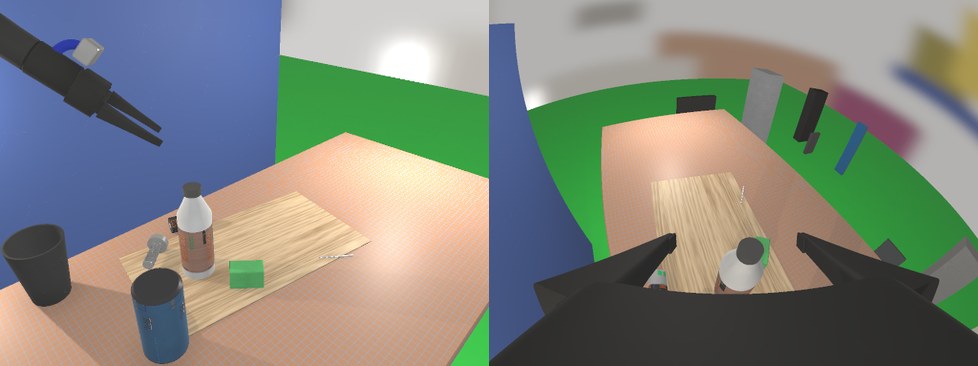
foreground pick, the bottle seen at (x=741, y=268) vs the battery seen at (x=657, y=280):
The bottle
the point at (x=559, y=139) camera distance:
184.4 cm
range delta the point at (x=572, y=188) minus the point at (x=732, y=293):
110.8 cm
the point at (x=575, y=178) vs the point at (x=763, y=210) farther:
The point at (x=575, y=178)
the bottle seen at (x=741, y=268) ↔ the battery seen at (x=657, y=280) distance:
16.5 cm
